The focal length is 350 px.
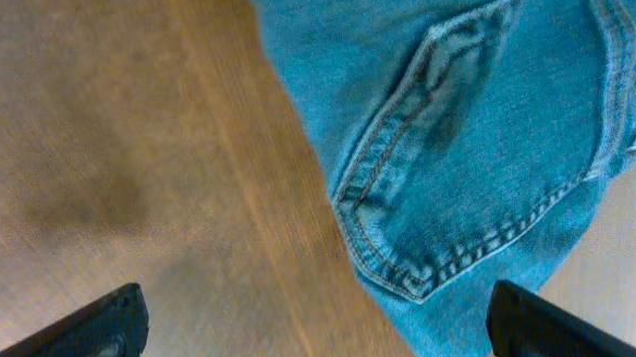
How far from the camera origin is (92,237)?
104 mm

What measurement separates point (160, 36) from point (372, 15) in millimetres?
64

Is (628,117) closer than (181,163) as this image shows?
No

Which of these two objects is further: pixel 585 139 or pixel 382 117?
pixel 585 139

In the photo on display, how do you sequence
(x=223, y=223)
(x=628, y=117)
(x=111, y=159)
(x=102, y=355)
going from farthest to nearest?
(x=628, y=117)
(x=223, y=223)
(x=111, y=159)
(x=102, y=355)

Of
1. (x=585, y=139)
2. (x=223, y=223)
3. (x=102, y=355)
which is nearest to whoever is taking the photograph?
(x=102, y=355)

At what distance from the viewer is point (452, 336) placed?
0.538ft

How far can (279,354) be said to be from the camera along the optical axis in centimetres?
15.2

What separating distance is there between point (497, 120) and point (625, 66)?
74mm

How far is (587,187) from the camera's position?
184 mm

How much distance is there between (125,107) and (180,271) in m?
0.056

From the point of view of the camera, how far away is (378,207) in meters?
0.126

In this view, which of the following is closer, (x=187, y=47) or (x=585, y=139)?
(x=187, y=47)

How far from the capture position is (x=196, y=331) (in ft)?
0.423

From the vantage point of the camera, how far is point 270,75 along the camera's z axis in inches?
4.86

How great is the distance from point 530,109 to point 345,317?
12.4 cm

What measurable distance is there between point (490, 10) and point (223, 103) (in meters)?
0.096

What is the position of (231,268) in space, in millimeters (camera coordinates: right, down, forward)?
(-32, 33, 131)

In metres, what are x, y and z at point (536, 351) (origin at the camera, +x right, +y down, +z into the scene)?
(0.048, 0.038, 0.076)

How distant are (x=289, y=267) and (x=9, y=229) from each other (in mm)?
90

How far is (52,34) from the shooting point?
0.295 ft

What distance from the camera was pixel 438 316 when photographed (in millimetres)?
157

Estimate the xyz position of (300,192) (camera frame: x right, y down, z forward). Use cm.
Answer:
(-0.7, 0.5, 13.9)
